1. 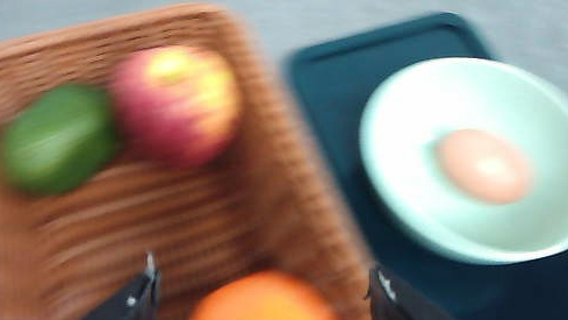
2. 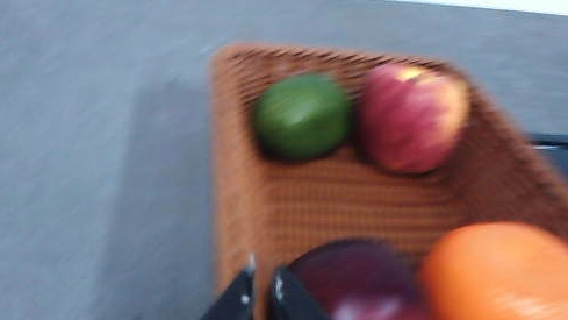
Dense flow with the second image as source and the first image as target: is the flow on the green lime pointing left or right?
Left

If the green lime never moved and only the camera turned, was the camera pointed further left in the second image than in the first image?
Yes

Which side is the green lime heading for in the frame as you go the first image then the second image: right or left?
Right

